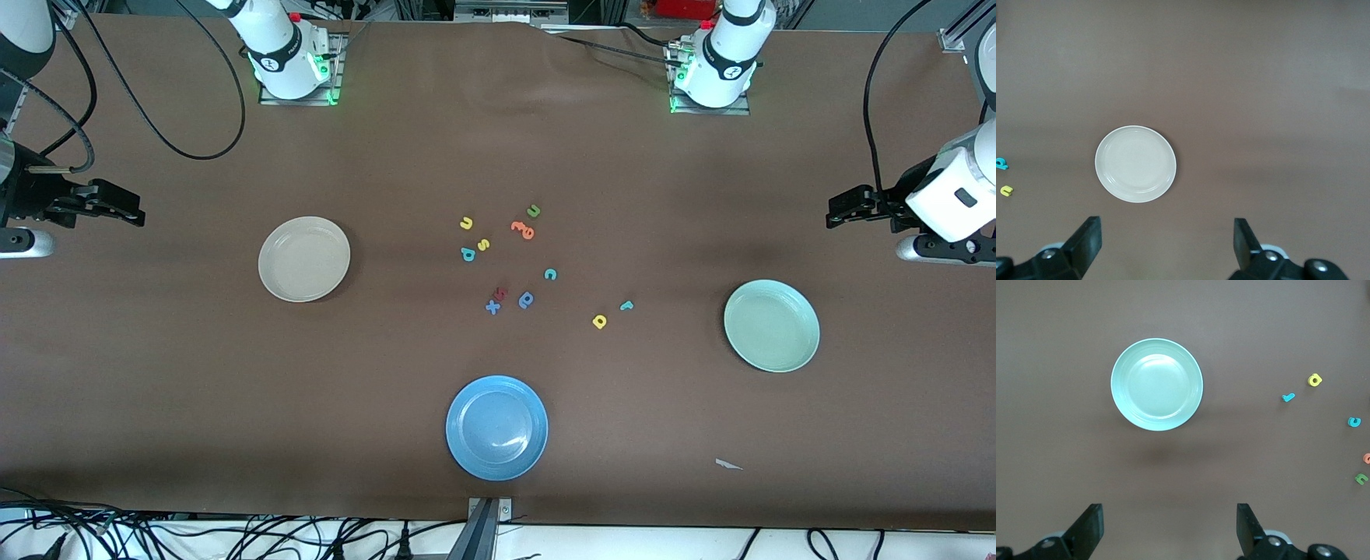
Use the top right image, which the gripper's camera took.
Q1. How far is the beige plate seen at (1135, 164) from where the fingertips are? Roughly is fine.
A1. Something like 42 cm.

